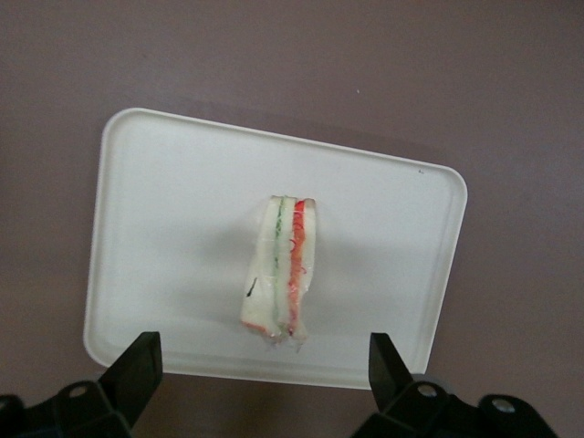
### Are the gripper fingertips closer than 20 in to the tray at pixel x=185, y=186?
Yes

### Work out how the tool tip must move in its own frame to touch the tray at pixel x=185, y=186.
Left by 3.7 in, up by 2.2 in, forward by 7.9 in

